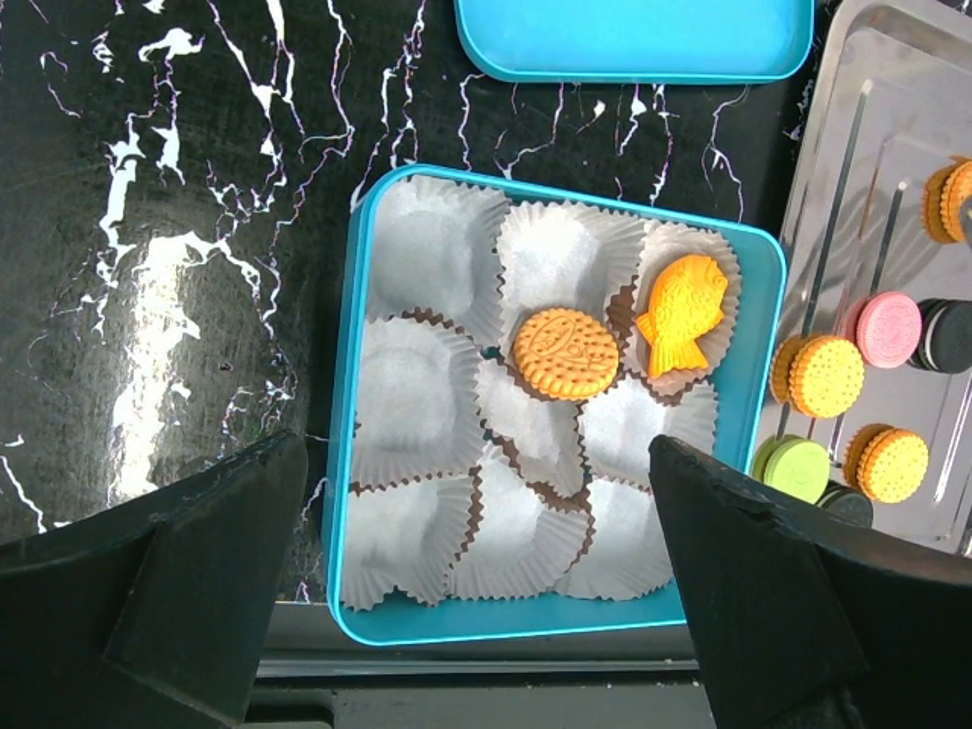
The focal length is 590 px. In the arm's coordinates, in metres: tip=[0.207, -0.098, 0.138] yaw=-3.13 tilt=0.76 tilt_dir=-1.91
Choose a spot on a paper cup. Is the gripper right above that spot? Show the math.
Paper cup: at (419, 432)
Where the gripper would land: (399, 371)
Gap right in the image ≈ 0.008 m
Gap up in the image ≈ -0.026 m
Image right, in the arm's axes = (cos(yaw), sin(yaw)) = (cos(-3.13), sin(-3.13)) = (-1.000, -0.012)
Image up, in the arm's axes = (-sin(yaw), cos(yaw)) = (0.012, -1.000)
Move = gap right × image right + gap up × image up = 0.008 × (-1.000, -0.012) + (-0.026) × (0.012, -1.000) = (-0.008, 0.026) m
Target = tip + move = (0.207, -0.098) + (-0.008, 0.026) = (0.199, -0.072) m
Length of the move = √((-0.008)² + 0.026²) = 0.027 m
Lined up (within 0.02 m)? 0.027 ≥ 0.02, so no
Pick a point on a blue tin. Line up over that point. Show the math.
Blue tin: at (397, 621)
Where the gripper would land: (399, 371)
Gap right in the image ≈ -0.008 m
Gap up in the image ≈ -0.101 m
Image right, in the arm's axes = (cos(yaw), sin(yaw)) = (cos(-3.13), sin(-3.13)) = (-1.000, -0.012)
Image up, in the arm's axes = (-sin(yaw), cos(yaw)) = (0.012, -1.000)
Move = gap right × image right + gap up × image up = -0.008 × (-1.000, -0.012) + (-0.101) × (0.012, -1.000) = (0.007, 0.101) m
Target = tip + move = (0.207, -0.098) + (0.007, 0.101) = (0.214, 0.003) m
Length of the move = √(0.007² + 0.101²) = 0.101 m
Already lined up (within 0.02 m)? 0.101 ≥ 0.02, so no
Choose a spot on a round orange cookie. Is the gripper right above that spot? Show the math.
Round orange cookie: at (565, 356)
Where the gripper would land: (399, 371)
Gap right in the image ≈ 0.070 m
Gap up in the image ≈ 0.007 m
Image right, in the arm's axes = (cos(yaw), sin(yaw)) = (cos(-3.13), sin(-3.13)) = (-1.000, -0.012)
Image up, in the arm's axes = (-sin(yaw), cos(yaw)) = (0.012, -1.000)
Move = gap right × image right + gap up × image up = 0.070 × (-1.000, -0.012) + 0.007 × (0.012, -1.000) = (-0.070, -0.008) m
Target = tip + move = (0.207, -0.098) + (-0.070, -0.008) = (0.137, -0.106) m
Length of the move = √((-0.070)² + (-0.008)²) = 0.070 m
Lined up (within 0.02 m)? 0.070 ≥ 0.02, so no
